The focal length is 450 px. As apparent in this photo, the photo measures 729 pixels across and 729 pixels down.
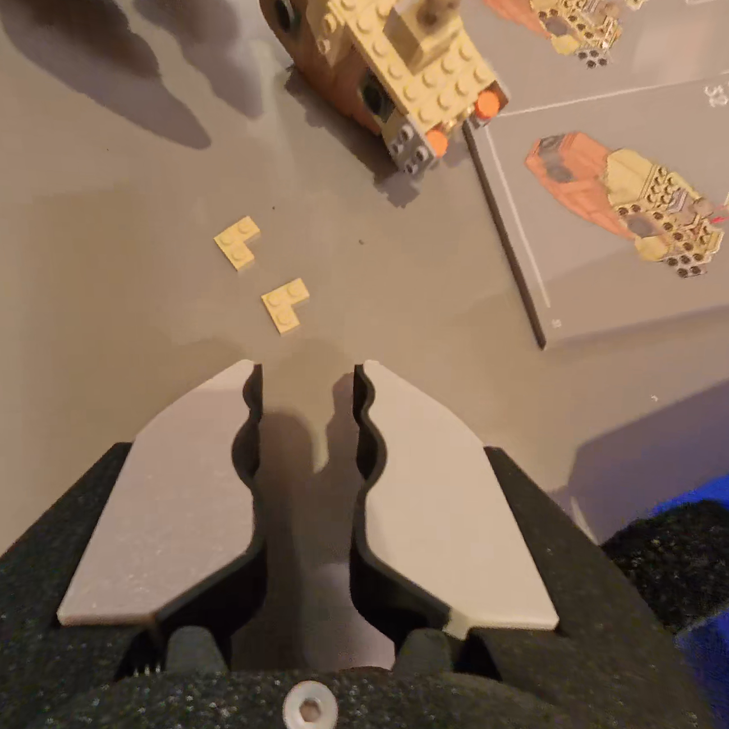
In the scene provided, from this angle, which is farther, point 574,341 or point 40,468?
point 574,341

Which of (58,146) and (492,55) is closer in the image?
(58,146)

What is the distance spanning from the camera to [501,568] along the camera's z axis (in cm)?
7.1

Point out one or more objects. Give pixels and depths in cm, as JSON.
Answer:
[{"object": "grey table", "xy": [33, 269], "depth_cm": 16.1}, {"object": "open instruction booklet", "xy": [645, 152], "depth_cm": 19.5}]

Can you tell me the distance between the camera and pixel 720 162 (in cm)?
19.7

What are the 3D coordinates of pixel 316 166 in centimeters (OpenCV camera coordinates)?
(-2.1, -7.7, 18.5)

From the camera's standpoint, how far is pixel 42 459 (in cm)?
14.0

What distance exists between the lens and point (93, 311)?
0.158m

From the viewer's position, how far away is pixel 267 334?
0.162 meters

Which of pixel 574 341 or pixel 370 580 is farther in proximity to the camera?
pixel 574 341

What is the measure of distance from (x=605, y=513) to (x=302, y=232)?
0.143m

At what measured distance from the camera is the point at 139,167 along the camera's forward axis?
0.178m

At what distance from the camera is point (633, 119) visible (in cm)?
19.9

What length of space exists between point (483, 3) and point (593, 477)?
0.197 metres

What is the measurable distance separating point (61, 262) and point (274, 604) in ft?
0.483

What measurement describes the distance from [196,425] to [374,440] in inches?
1.53

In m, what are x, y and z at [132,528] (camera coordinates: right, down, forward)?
(-0.039, 0.027, 0.069)

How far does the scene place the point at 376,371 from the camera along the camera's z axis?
0.121 metres
